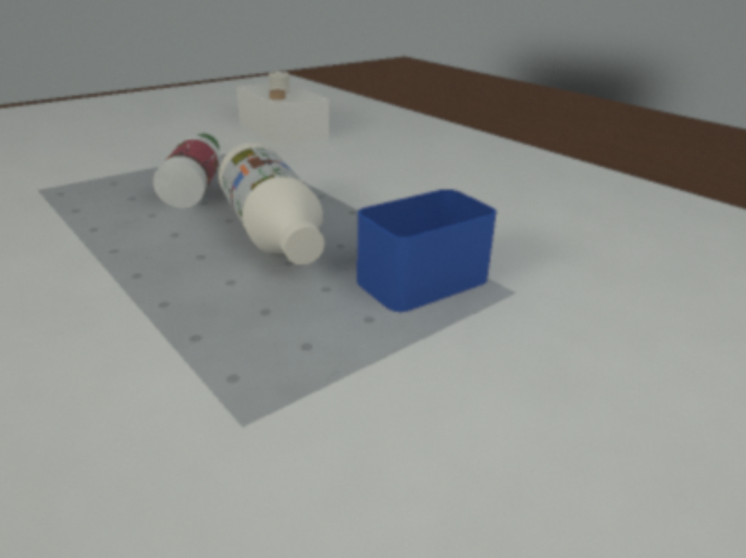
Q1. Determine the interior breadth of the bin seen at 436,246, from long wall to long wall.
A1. 5.5 cm

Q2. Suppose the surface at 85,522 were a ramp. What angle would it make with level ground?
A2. 0 degrees

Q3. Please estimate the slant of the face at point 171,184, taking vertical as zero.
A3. 0 degrees

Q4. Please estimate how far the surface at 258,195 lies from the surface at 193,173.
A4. 12.7 cm

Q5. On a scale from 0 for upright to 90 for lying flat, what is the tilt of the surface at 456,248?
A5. 0 degrees

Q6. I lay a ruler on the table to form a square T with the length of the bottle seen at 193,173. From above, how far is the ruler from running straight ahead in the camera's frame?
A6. 88 degrees

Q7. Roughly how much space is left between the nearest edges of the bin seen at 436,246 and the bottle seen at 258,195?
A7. 2.4 cm

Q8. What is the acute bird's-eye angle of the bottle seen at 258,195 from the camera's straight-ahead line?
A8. 24 degrees

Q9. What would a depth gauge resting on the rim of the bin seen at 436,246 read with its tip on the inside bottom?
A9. 5.5 cm

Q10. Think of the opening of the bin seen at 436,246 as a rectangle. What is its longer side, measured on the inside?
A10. 8.9 cm

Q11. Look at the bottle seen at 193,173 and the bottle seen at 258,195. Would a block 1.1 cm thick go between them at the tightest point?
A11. Yes

